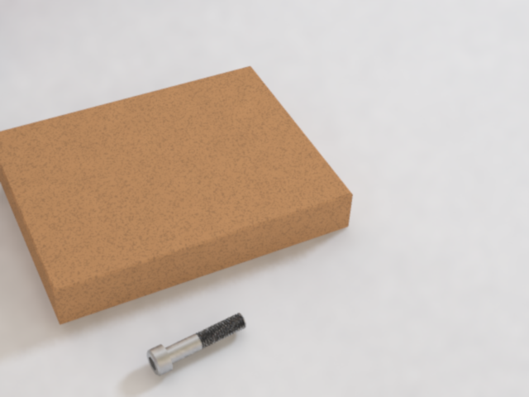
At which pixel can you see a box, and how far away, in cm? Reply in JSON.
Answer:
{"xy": [164, 189], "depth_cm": 45.5}

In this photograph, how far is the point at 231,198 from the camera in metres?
0.452

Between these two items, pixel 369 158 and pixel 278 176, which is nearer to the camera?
pixel 278 176

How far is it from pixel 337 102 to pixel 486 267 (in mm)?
145

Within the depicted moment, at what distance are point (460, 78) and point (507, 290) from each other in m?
0.172

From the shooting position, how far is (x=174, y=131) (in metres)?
0.487

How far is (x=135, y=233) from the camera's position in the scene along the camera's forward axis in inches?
17.03

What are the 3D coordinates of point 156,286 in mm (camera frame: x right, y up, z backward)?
(-51, -42, -435)

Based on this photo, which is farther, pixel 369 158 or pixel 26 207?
pixel 369 158

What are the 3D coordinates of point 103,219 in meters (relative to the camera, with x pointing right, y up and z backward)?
(-0.076, -0.010, -0.438)

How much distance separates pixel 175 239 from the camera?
0.431m

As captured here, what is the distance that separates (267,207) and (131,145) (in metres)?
0.082

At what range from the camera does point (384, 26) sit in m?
0.609

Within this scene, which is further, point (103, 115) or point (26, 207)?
point (103, 115)

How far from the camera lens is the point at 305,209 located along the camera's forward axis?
449mm

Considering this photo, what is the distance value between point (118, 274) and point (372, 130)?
0.187 meters

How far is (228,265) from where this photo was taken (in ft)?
1.476

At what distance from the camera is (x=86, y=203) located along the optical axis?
0.446 m
